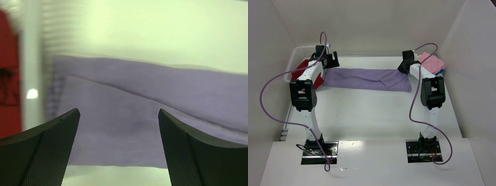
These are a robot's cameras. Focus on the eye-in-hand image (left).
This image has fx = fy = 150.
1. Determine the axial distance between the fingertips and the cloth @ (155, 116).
Approximately 2.4 in.
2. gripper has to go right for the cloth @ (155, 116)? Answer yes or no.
Yes.
